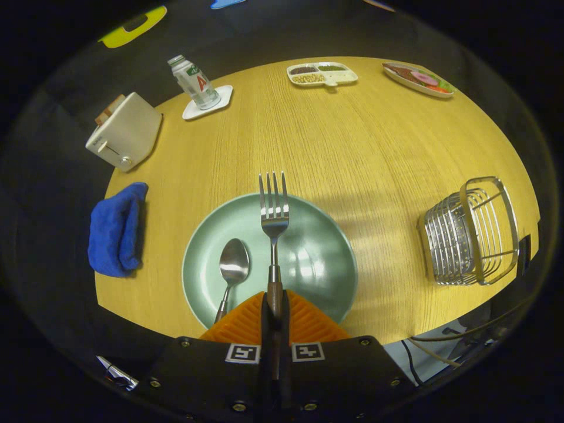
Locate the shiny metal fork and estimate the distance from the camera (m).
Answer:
[275, 226], 0.156 m

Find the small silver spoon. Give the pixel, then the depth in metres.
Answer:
(232,270), 0.211 metres

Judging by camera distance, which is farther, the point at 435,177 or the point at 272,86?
the point at 272,86

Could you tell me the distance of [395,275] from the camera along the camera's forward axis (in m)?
0.18

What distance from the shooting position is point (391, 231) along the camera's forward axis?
19.9cm

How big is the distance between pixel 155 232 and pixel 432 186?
1.439ft

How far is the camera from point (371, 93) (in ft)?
0.91

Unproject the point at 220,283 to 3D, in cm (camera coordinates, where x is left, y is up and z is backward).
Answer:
(7.6, -10.3, -21.1)

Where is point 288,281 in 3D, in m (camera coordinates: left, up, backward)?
(-0.007, -0.090, -0.198)

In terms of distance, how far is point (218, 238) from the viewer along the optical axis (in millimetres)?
229

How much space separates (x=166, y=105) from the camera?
0.43m

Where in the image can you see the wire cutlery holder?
(469,232)

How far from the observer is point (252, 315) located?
0.333ft

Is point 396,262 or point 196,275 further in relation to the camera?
point 196,275

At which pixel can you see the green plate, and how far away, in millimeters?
[324, 258], 195 millimeters

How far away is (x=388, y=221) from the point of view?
0.20 metres

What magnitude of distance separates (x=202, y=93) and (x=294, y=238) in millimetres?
395

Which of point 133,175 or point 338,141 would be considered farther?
point 133,175

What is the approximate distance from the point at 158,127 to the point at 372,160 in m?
0.49

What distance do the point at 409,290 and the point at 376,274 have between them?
0.05 meters

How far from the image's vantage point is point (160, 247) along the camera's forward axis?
0.842 ft

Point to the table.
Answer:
(366, 141)
